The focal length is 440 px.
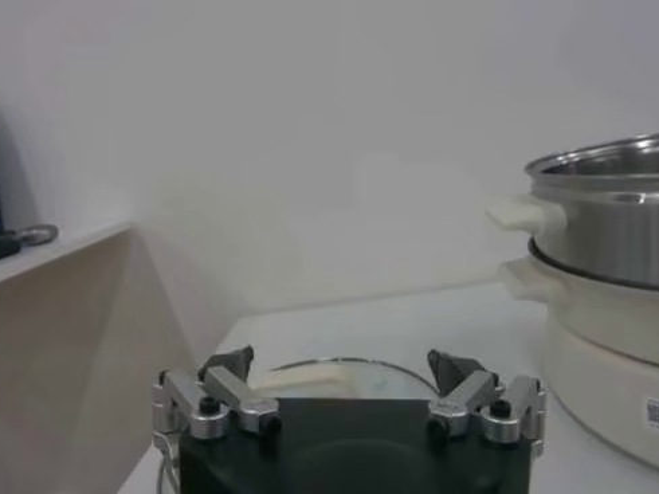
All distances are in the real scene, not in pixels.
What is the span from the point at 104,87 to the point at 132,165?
13.6cm

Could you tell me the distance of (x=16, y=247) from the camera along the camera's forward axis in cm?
58.4

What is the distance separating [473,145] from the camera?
2.315 feet

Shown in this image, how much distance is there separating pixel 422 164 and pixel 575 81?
0.255m

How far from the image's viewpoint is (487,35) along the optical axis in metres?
0.662

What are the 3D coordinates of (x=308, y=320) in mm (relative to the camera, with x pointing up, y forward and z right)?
(-122, 735, -36)

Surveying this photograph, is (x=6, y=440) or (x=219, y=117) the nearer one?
(x=219, y=117)

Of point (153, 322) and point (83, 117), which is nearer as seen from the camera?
point (83, 117)

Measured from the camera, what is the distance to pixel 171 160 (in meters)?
0.765

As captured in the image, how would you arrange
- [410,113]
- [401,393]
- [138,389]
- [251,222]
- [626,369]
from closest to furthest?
1. [626,369]
2. [401,393]
3. [410,113]
4. [251,222]
5. [138,389]

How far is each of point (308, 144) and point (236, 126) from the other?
0.406 feet

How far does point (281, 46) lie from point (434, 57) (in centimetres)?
24.0

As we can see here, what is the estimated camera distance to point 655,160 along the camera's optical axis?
17.44 inches

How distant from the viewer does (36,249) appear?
1.995ft

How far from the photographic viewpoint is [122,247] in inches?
32.14

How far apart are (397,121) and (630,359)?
0.497m

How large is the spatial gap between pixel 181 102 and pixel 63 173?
26.5 centimetres

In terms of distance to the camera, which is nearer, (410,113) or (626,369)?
(626,369)

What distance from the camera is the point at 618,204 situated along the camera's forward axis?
286 mm

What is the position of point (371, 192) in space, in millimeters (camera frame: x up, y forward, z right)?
(91, 741, 69)

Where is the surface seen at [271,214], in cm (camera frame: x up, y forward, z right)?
(5.7, 76.9, -10.1)

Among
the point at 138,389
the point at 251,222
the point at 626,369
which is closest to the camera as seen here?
the point at 626,369

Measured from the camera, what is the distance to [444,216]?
2.423 ft
